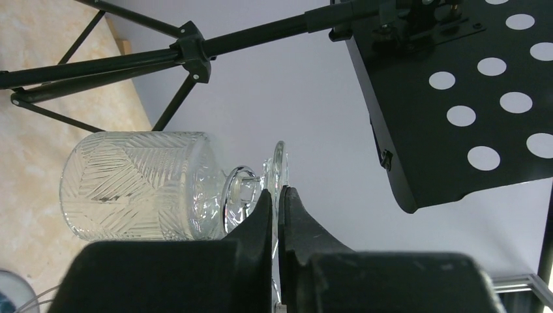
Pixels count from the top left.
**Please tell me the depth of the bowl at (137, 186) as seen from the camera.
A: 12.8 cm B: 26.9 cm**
A

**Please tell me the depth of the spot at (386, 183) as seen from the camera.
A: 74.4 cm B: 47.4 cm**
A

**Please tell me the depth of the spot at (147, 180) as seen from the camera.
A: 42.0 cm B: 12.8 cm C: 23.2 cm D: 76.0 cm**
B

